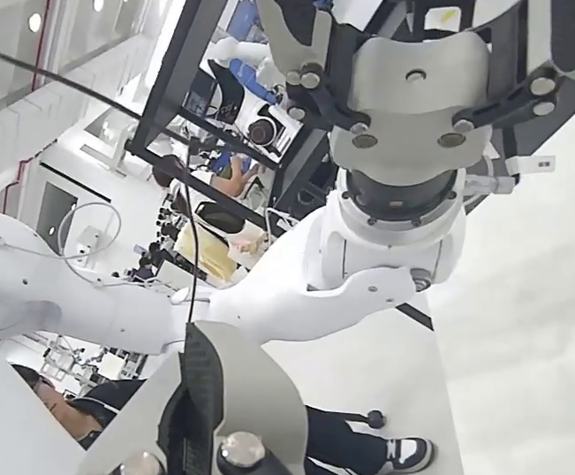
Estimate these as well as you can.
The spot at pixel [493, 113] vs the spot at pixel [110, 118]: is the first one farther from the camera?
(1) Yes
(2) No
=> (2)
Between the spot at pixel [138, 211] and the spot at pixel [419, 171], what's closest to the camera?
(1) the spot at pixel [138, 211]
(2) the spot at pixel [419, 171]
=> (2)
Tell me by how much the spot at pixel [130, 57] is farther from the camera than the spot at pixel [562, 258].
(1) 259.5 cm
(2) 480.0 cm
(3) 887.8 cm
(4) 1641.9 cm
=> (2)
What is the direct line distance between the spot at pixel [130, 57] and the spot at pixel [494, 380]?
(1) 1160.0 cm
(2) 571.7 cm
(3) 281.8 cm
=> (2)
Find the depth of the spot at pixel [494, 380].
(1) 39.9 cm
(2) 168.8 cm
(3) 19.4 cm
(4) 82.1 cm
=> (1)
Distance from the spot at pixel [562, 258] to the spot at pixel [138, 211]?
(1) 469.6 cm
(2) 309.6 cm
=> (1)
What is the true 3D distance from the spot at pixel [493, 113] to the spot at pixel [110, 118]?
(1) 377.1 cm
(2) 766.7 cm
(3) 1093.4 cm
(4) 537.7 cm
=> (4)
